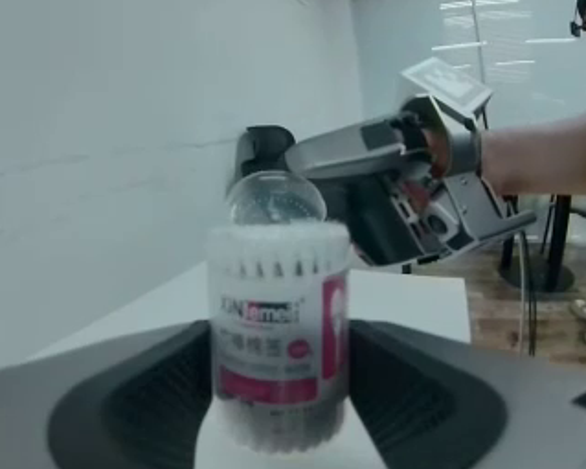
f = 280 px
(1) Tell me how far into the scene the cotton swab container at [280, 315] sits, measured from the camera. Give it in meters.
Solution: 0.08 m
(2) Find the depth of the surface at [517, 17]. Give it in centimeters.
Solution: 154 cm
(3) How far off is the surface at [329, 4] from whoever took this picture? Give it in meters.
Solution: 2.07 m
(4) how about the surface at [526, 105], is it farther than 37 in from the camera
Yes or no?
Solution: yes
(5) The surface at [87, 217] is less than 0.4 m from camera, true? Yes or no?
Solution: no
